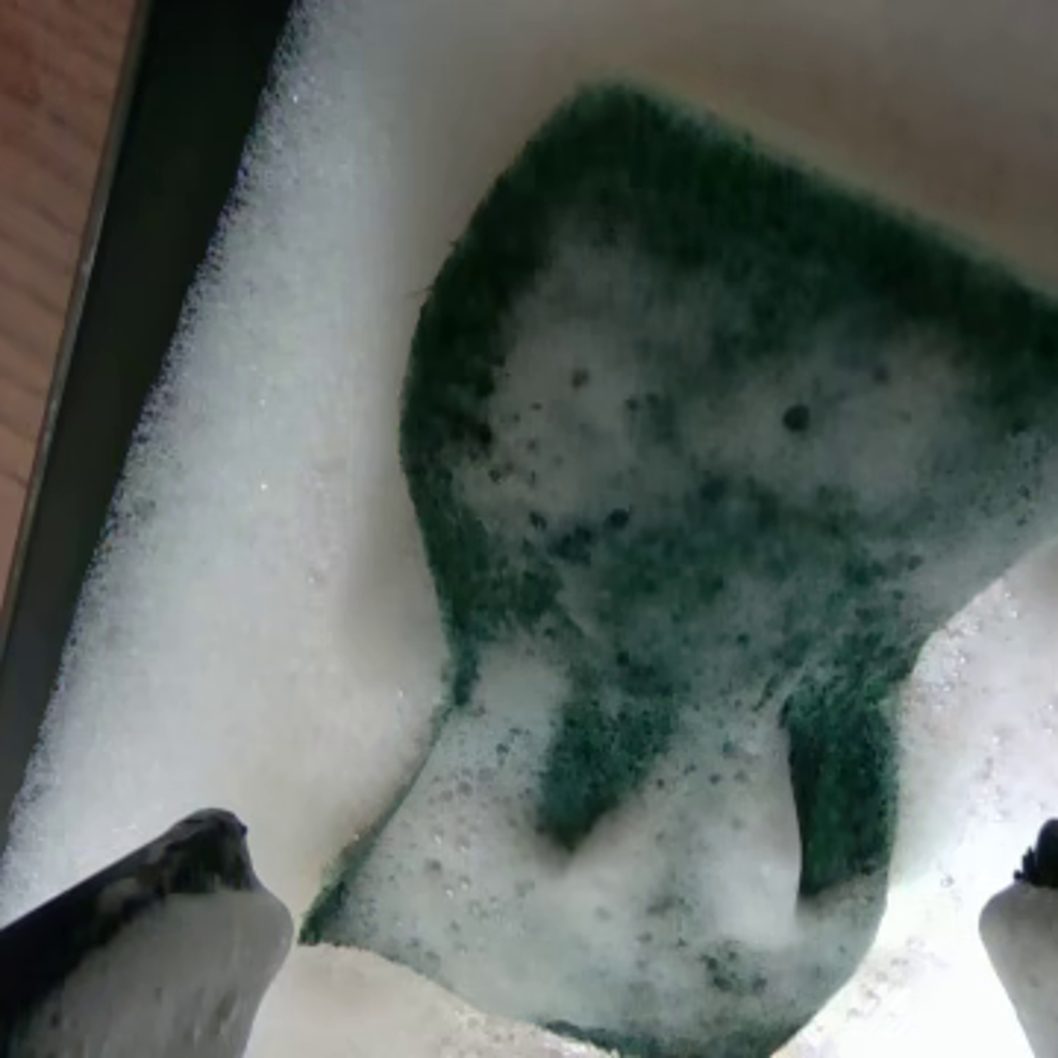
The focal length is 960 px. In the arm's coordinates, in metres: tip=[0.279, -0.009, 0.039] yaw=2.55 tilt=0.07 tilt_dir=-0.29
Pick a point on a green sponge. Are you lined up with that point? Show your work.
Green sponge: at (715, 504)
Going straight down, the gripper lands at: (644, 692)
Gap right in the image ≈ 0.007 m
Gap up in the image ≈ 0.027 m
Image right, in the arm's axes = (cos(yaw), sin(yaw)) = (cos(2.55), sin(2.55)) = (-0.830, 0.558)
Image up, in the arm's axes = (-sin(yaw), cos(yaw)) = (-0.558, -0.830)
Move = gap right × image right + gap up × image up = 0.007 × (-0.830, 0.558) + 0.027 × (-0.558, -0.830) = (-0.021, -0.019) m
New position = tip + move = (0.279, -0.009) + (-0.021, -0.019) = (0.258, -0.028) m
Length of the move = √((-0.021)² + (-0.019)²) = 0.028 m
Lined up (within 0.02 m)? 0.028 ≥ 0.02, so no
